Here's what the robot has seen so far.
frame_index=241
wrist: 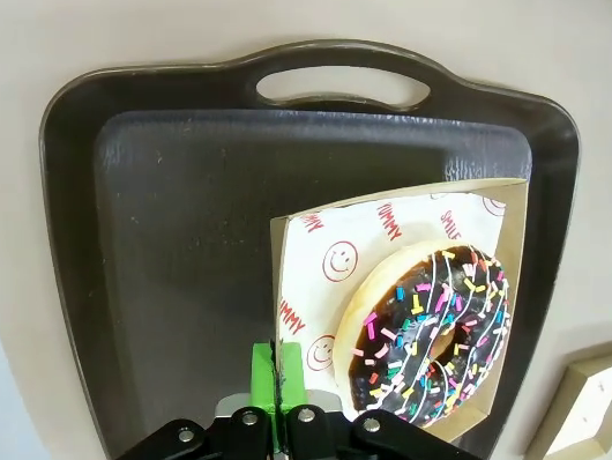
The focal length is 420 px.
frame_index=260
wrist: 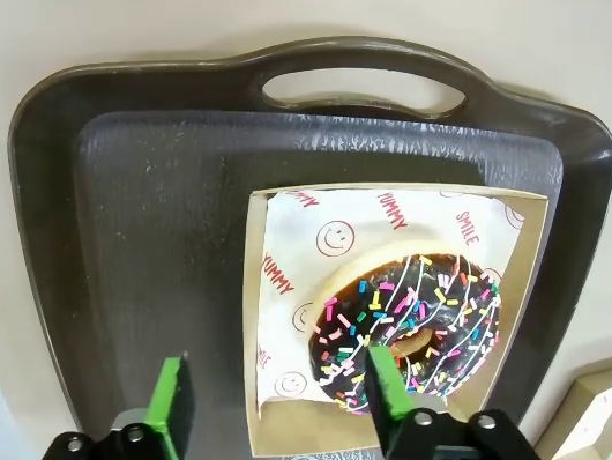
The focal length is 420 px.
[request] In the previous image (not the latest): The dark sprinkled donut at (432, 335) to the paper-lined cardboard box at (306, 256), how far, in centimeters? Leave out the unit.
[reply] 6.3
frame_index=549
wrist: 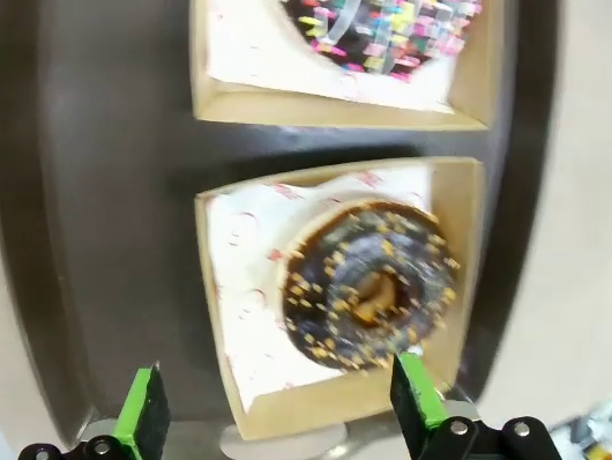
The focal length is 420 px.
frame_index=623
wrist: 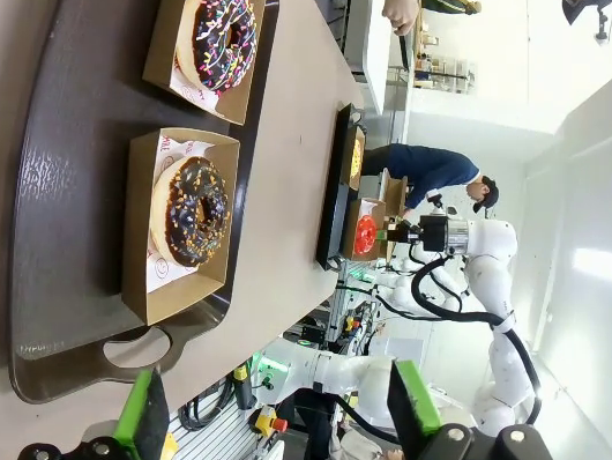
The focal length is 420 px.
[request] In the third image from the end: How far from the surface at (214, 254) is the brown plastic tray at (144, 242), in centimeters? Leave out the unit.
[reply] 3.3
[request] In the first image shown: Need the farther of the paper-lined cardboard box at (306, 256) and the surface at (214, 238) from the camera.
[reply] surface at (214, 238)
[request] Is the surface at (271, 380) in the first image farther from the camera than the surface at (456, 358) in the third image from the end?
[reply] no
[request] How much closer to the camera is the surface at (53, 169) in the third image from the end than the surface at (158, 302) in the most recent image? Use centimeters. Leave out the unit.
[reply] 17.1
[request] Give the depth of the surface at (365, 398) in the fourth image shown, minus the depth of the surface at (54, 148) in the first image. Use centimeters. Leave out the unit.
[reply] 84.5
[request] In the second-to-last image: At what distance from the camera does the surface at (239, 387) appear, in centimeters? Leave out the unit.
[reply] 21.0
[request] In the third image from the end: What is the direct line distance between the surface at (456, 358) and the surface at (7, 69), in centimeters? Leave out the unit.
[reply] 24.5
